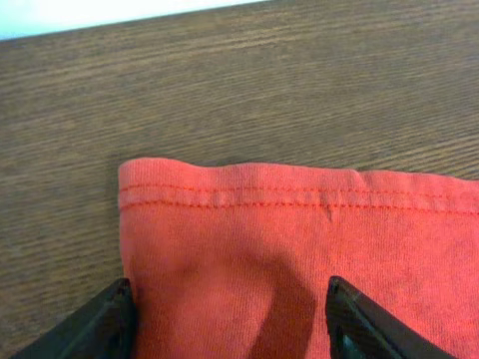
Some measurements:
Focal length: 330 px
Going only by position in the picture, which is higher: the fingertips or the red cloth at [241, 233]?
the red cloth at [241, 233]
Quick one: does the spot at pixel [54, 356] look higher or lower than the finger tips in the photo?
lower
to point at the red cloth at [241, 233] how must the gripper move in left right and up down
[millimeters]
right 4 millimeters, up 9 millimeters
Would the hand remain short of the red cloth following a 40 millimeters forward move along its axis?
no
